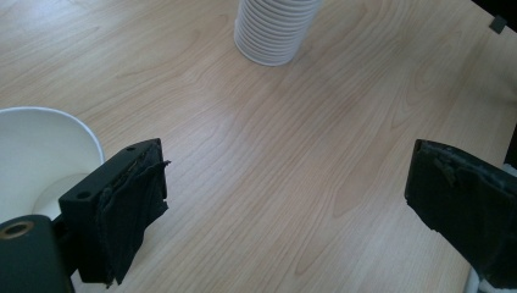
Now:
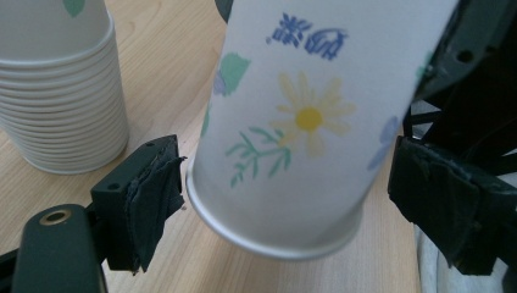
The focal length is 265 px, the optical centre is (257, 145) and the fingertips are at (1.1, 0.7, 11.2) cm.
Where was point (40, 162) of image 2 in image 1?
[243, 46]
